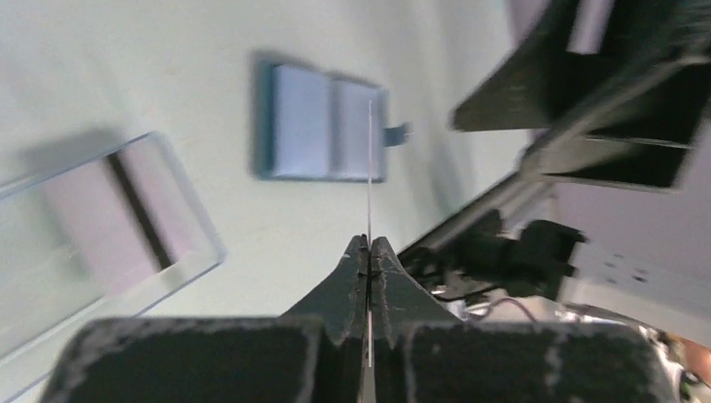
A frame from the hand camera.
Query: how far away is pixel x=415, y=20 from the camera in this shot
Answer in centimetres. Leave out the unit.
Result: 50.8
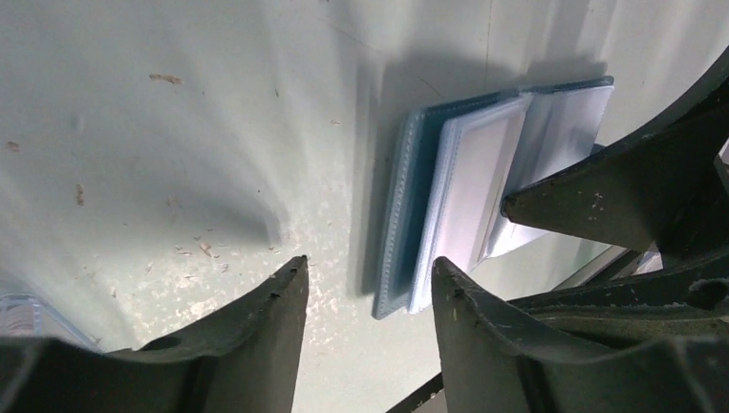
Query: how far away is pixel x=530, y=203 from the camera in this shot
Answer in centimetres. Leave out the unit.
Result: 20.7
